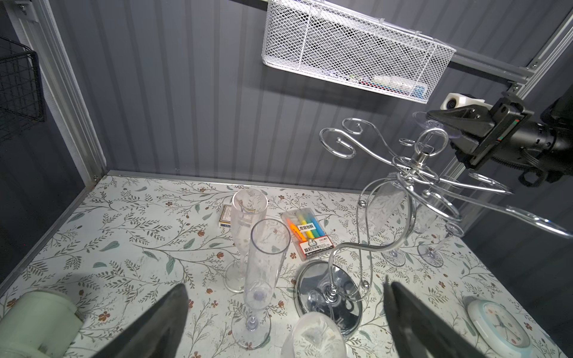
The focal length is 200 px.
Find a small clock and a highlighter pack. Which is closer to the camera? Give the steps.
Small clock: pixel (502, 332), depth ≈ 42.7 cm
Highlighter pack: pixel (311, 241), depth ≈ 51.5 cm
Depths: 42.7 < 51.5
Answer: small clock
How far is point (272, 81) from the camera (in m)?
0.519
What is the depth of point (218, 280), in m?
0.414
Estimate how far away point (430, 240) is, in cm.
64.0
